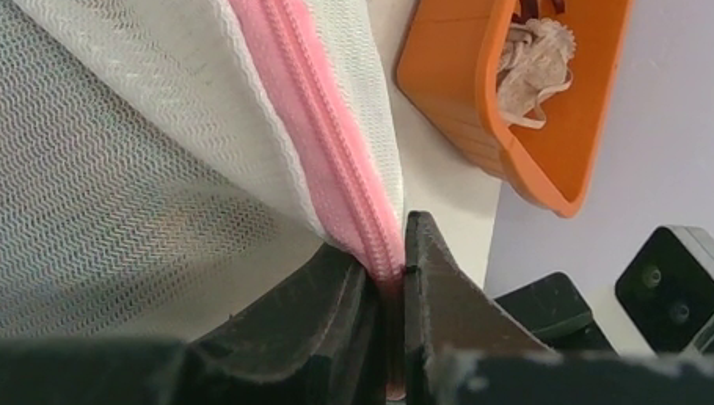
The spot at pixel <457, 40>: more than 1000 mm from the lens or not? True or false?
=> False.
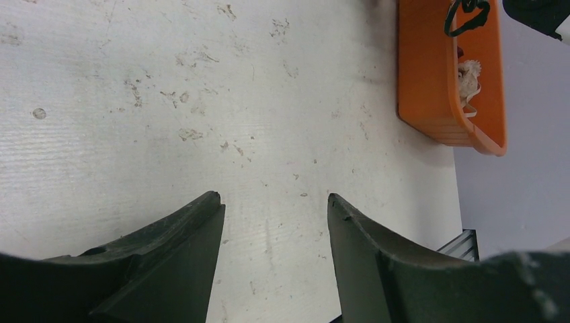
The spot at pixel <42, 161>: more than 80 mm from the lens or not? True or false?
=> True.
